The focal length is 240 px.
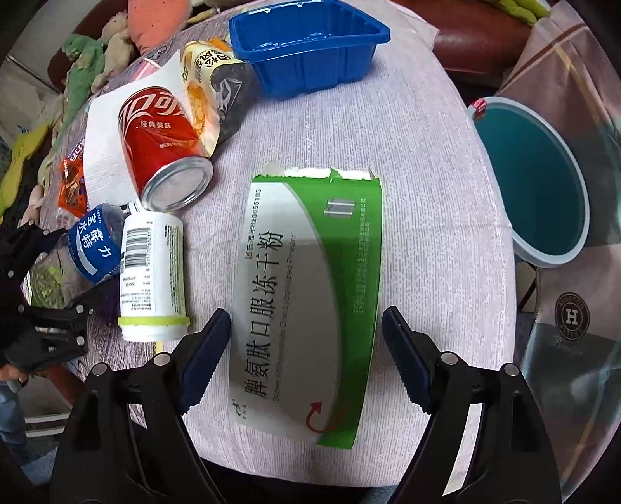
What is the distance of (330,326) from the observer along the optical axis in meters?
0.103

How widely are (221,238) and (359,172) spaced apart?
10.7 cm

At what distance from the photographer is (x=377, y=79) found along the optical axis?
16.5 centimetres

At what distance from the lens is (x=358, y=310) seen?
10.2cm

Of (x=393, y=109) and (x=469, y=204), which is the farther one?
(x=393, y=109)

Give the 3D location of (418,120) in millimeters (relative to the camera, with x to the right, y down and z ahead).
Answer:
(87, -100, 150)

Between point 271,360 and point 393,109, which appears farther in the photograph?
point 393,109

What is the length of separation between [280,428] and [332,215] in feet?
0.370

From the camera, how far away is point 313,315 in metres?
0.106

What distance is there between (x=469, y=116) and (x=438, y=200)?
0.095 meters

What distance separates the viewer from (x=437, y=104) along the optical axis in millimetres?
149

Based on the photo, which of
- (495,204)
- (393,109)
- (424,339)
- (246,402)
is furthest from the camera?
(393,109)

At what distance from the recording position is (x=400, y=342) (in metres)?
0.086

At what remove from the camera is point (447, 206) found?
0.134 metres

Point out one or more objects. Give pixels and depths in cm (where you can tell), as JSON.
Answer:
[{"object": "blue plastic tray", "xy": [311, 50], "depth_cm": 12.0}, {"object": "yellow snack bag", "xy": [210, 78], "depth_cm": 11.4}, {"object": "teal bin", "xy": [536, 182]}, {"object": "round table", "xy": [435, 194], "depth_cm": 13.8}]

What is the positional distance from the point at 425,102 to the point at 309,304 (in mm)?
182

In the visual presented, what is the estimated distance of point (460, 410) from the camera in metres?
0.045

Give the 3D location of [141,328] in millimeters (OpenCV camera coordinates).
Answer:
(-102, 49, 116)
